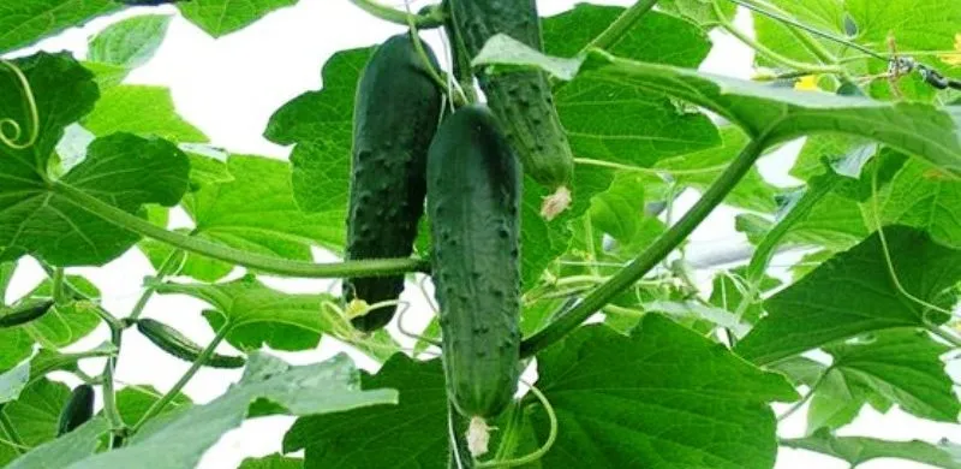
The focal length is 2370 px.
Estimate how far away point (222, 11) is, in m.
1.116
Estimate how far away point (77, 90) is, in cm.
100.2
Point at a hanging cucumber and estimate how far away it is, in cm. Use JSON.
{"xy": [476, 259], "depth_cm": 91.3}
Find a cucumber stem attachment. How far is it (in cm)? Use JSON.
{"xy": [648, 254], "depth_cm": 93.3}
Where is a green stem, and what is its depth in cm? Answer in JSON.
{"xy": [240, 255], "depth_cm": 95.1}
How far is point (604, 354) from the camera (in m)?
1.050
